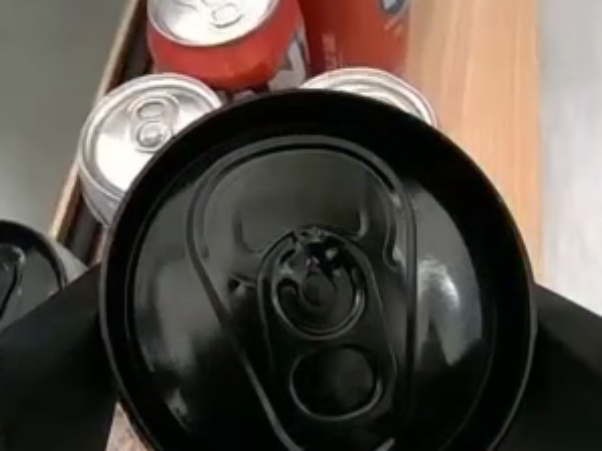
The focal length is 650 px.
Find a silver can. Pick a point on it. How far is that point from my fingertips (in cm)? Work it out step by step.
Where the fingertips would meet: at (278, 290), depth ≈ 11.0 cm
Silver can: at (160, 101), depth ≈ 23.6 cm
Forward = object depth - fingertip depth = 23.6 - 11.0 = 12.6 cm
Right of the fingertips ≈ -3.1 cm
Down from the fingertips ≈ -4.6 cm
Total distance = √(forward² + right² + down²) = √(12.6² + (-3.1)² + (-4.6)²) = 13.8 cm
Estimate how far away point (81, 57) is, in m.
1.625
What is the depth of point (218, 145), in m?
0.093
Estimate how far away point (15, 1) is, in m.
1.785
